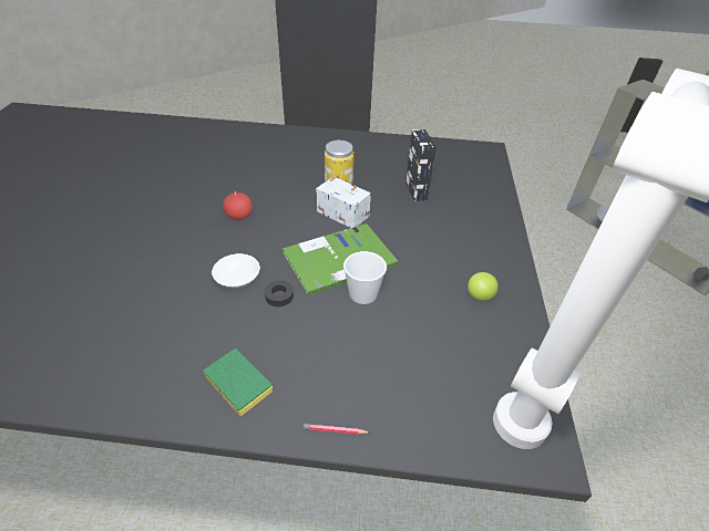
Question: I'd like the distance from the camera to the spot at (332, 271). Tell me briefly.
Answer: 104.7 centimetres.

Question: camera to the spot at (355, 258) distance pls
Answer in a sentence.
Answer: That's 99.3 centimetres.

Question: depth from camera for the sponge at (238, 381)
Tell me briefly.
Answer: About 82.4 centimetres.

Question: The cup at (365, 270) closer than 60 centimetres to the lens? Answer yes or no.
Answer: no

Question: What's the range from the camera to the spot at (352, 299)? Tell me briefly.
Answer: 100.1 centimetres from the camera.

